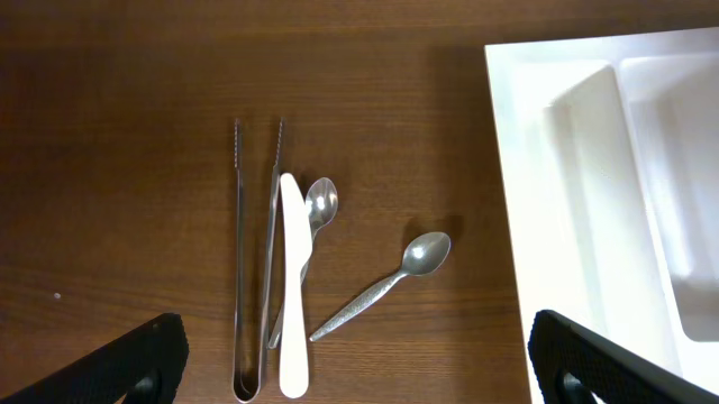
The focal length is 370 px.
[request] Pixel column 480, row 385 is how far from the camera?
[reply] 26.9 cm
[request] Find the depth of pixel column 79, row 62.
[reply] 36.4 cm
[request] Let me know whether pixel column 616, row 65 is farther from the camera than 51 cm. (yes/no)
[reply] no
